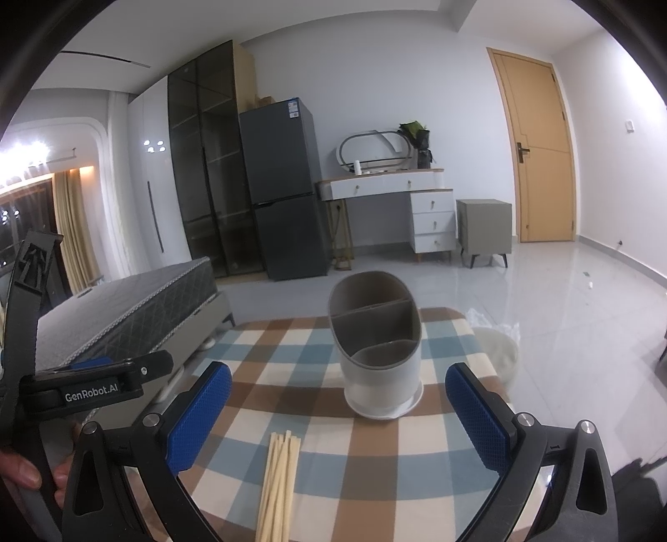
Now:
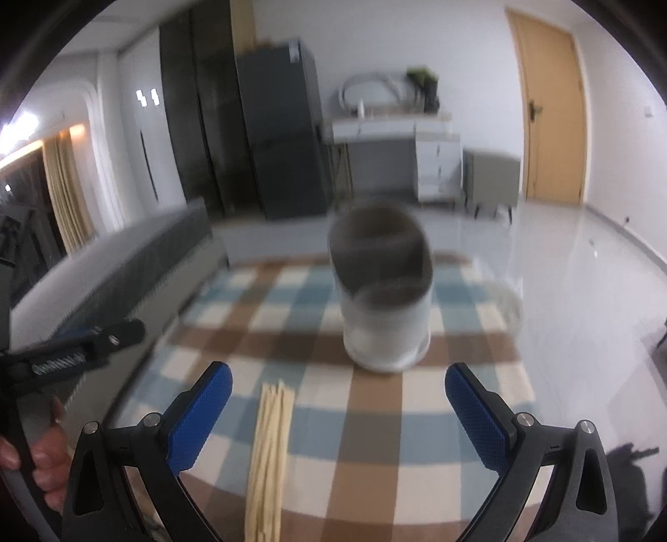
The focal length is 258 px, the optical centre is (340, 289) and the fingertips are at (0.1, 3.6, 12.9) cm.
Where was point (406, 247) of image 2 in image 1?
[397, 310]
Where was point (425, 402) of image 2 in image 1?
[419, 445]
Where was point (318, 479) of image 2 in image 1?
[322, 514]
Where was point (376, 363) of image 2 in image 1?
[374, 413]
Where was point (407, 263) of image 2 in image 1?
[398, 325]
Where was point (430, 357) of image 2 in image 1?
[423, 405]
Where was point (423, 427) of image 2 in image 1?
[418, 466]
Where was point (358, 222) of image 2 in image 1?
[353, 289]
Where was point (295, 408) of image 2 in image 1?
[301, 454]
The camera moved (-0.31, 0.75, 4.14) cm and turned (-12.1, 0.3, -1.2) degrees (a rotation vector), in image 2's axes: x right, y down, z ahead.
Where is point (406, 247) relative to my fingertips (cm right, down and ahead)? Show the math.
Same point in image 1: (397, 310)
Lens distortion: too large to triangulate
Depth by eye: about 28.1 cm
Right of the camera: about 7.5 cm
Down from the camera: about -4.8 cm
From the fingertips = (right, down, depth) - fingertips = (7.5, -4.8, 28.1) - (0.1, 3.6, 12.9) = (7.4, -8.4, 15.2) cm
If I closed now, would that point be between the fingertips? no
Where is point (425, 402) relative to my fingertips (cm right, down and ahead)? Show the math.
Same point in image 1: (419, 445)
Lens distortion: too large to triangulate
Depth by eye: about 26.1 cm
Right of the camera: about 9.6 cm
Down from the camera: about 12.8 cm
From the fingertips = (right, down, depth) - fingertips = (9.6, 12.8, 26.1) - (0.1, 3.6, 12.9) = (9.5, 9.2, 13.2) cm
If I closed now, would that point be between the fingertips? no
